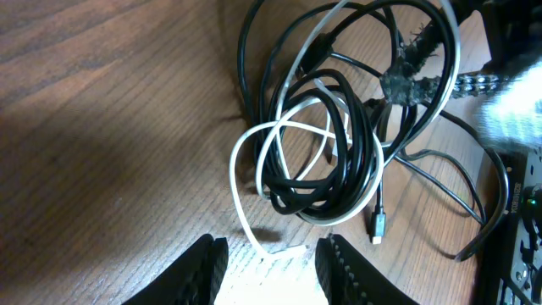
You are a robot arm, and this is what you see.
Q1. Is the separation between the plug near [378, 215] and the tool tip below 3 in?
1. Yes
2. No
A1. 2

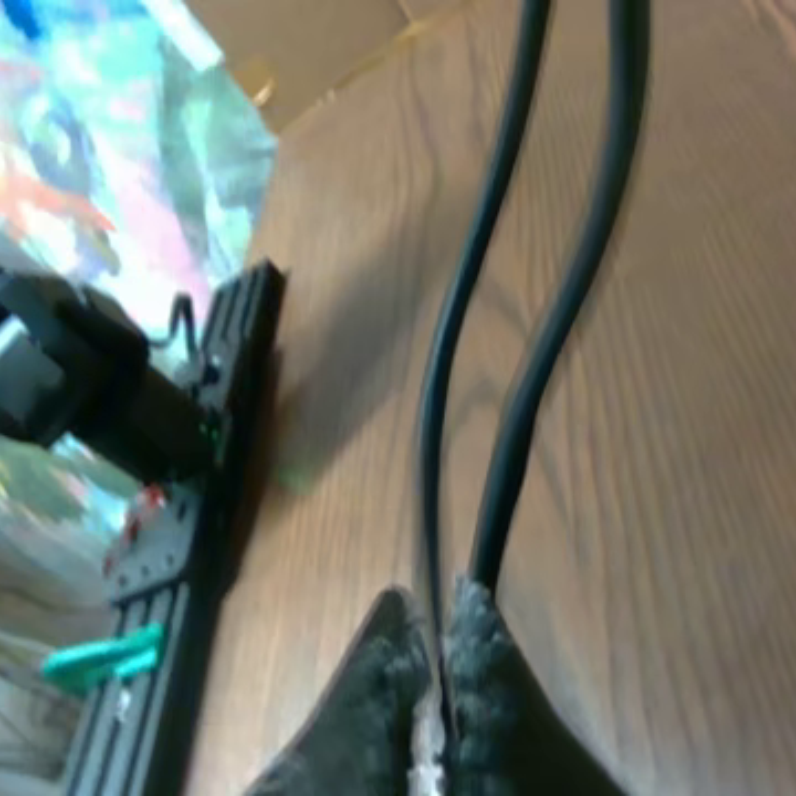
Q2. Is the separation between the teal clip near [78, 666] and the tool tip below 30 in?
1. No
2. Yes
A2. 2

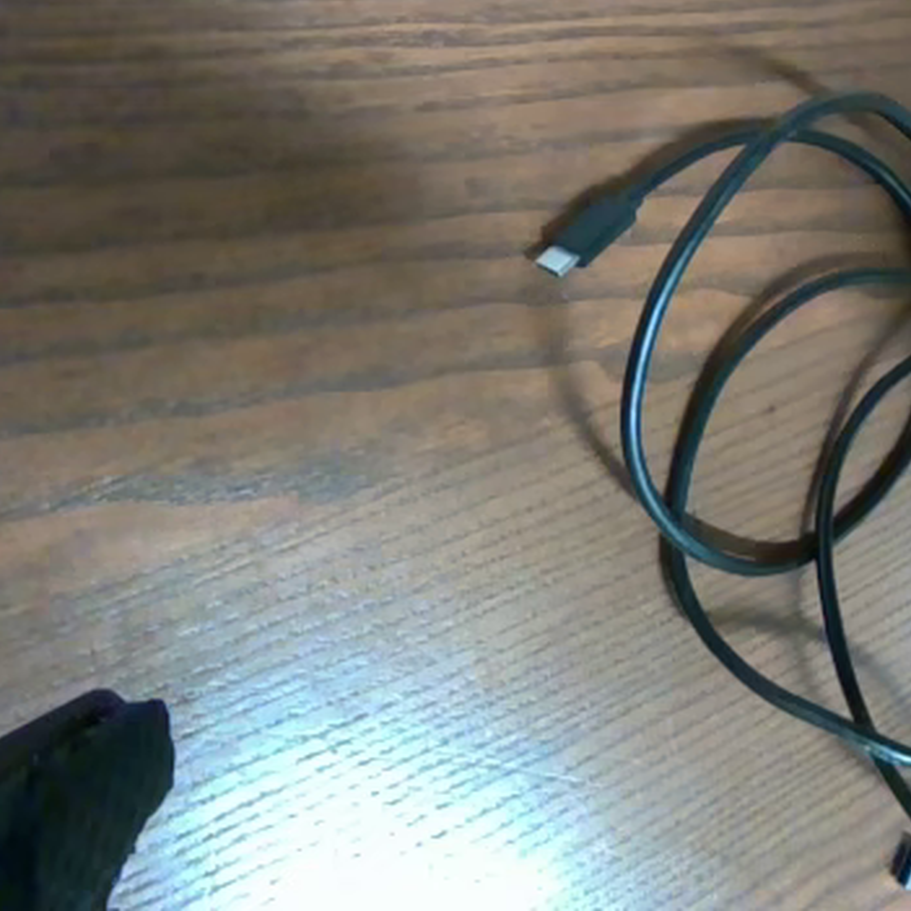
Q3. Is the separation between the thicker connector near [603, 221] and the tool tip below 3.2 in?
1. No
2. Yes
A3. 1

